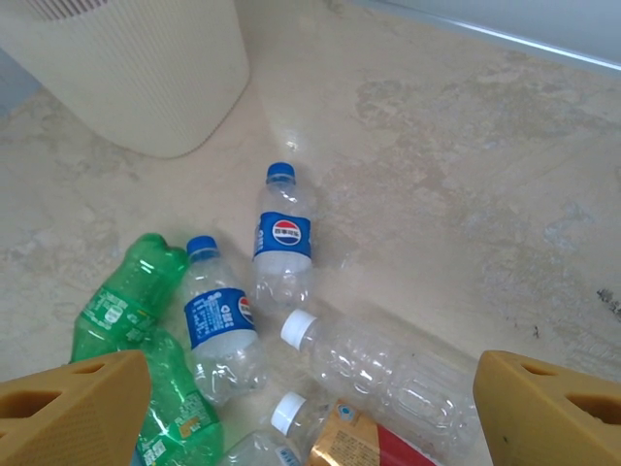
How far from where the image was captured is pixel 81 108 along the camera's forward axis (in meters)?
0.432

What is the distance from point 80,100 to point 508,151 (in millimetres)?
473

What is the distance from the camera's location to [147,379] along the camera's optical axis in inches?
3.78

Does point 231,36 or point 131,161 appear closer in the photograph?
point 231,36

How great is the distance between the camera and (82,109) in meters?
0.434

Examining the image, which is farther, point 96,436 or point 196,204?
point 196,204

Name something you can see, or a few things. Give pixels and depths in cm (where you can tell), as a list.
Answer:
- red-labelled bottle (354, 447): 26.5 cm
- clear bottle (388, 374)

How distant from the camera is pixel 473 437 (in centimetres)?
26.1

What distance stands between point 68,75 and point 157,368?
0.288 meters

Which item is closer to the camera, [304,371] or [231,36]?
[304,371]

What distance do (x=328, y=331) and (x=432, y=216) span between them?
170mm

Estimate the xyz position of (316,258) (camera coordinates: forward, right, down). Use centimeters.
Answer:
(39.6, 0.9, 2.9)

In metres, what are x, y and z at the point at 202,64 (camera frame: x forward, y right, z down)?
(0.419, -0.117, -0.183)

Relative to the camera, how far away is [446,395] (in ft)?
0.879

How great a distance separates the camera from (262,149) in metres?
0.472

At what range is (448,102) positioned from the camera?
46.4 centimetres

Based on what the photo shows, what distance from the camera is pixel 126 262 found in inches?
14.28

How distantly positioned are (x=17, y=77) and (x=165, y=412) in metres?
0.627
